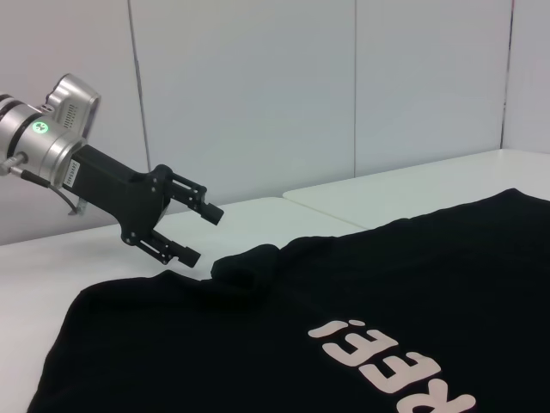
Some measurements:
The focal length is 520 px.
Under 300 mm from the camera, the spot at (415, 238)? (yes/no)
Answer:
No
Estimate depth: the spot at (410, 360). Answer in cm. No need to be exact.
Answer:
About 39 cm
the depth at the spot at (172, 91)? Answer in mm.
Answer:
About 792 mm
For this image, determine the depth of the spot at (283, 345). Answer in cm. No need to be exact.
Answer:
About 41 cm
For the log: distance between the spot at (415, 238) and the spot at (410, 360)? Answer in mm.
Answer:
About 283 mm
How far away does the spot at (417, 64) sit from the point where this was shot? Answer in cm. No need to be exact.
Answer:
About 102 cm
